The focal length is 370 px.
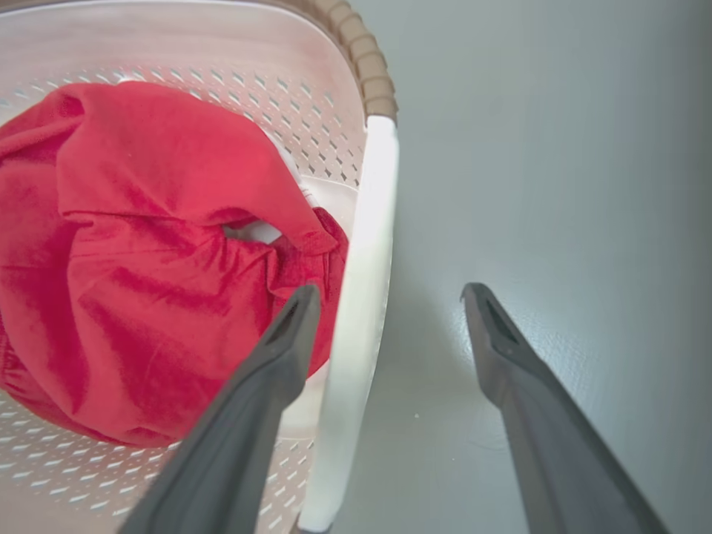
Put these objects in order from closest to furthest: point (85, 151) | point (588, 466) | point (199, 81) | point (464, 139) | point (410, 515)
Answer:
point (588, 466) < point (85, 151) < point (199, 81) < point (410, 515) < point (464, 139)

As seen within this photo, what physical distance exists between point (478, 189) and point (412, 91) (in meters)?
0.091

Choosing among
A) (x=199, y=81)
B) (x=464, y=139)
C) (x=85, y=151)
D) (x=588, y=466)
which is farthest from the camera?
(x=464, y=139)

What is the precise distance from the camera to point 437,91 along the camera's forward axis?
0.856ft

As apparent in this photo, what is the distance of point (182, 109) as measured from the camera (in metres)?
0.183

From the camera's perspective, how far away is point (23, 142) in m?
0.187

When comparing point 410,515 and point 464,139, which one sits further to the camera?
point 464,139

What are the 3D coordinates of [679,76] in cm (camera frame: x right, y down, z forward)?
(21.2, -12.5, 21.8)

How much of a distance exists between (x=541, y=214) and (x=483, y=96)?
95mm

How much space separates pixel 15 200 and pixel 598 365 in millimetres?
325

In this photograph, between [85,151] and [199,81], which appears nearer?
[85,151]

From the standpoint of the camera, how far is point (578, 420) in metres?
0.063

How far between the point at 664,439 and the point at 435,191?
199 millimetres

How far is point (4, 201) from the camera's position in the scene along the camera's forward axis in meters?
0.179

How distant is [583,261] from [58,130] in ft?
0.978

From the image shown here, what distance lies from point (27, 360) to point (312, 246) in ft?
0.464

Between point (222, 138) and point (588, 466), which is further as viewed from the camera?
point (222, 138)

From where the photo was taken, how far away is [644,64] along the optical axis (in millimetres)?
226

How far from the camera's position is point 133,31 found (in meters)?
0.181

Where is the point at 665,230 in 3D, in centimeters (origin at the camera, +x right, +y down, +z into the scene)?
(18.8, -2.2, 20.7)

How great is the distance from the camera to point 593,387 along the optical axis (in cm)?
20.5

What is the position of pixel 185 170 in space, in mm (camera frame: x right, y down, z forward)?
(-84, -48, 185)

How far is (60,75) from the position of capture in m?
0.204
